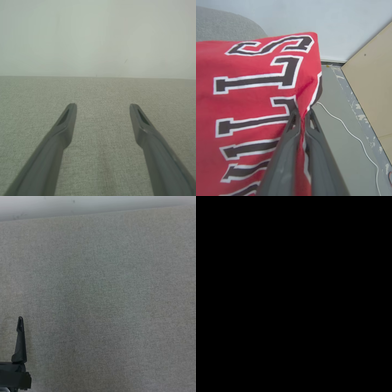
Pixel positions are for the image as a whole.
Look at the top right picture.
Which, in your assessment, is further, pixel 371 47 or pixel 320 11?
pixel 371 47

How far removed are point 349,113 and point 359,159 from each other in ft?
0.92

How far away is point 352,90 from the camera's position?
94.2cm

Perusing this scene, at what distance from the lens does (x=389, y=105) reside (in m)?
0.71

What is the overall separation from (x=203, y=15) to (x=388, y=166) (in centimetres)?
102.0

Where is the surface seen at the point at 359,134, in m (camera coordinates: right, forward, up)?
(0.396, 0.753, -0.219)

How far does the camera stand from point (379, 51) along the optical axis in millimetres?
758

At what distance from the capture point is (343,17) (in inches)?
24.93

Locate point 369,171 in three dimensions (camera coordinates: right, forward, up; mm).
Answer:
(395, 637, -387)

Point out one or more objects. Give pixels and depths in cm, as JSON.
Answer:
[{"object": "floor", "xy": [345, 163], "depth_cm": 61.6}]

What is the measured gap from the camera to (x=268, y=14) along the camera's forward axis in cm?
52.8

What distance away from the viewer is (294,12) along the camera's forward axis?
0.55 m

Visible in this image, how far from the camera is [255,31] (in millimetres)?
367

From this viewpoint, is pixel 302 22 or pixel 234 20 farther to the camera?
pixel 302 22

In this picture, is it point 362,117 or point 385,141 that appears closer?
point 385,141

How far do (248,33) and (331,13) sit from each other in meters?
0.43

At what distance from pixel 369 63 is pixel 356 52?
0.14 m

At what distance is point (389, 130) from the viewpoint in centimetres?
70.8
